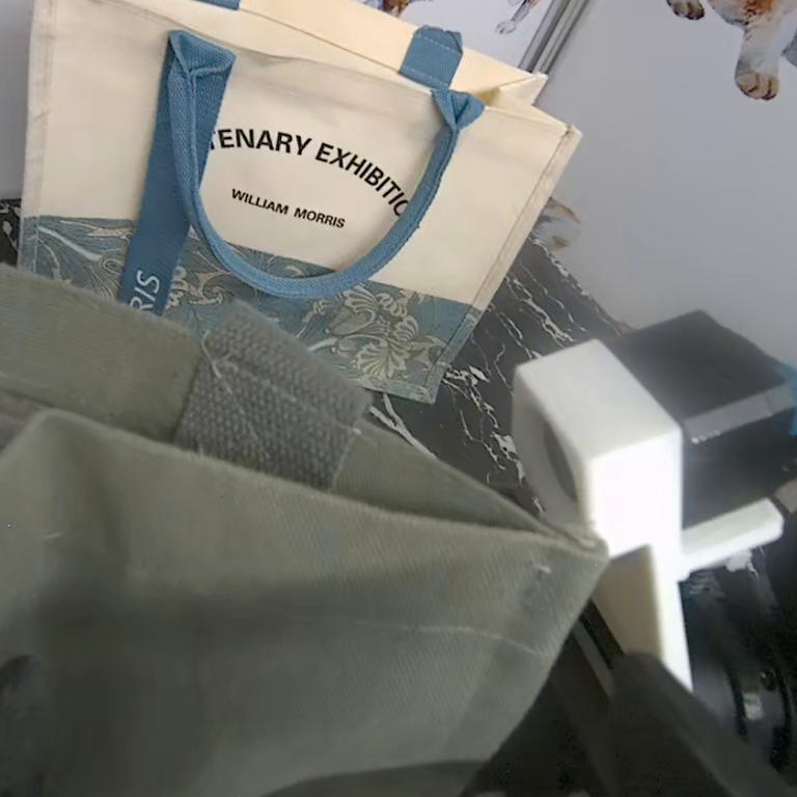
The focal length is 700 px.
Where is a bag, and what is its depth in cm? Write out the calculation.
Location: (243, 108)
Endpoints: (31, 74), (520, 247)
Apparent size = sqrt((520 - 31)**2 + (247 - 74)**2) = 519 px
Real size ~ 33.5 cm
Depth = focal length * real size / apparent size = 700 * 33.5 / 519 = 45.2 cm
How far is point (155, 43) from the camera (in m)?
0.385
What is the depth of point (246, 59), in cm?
39.2
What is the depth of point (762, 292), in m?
0.714
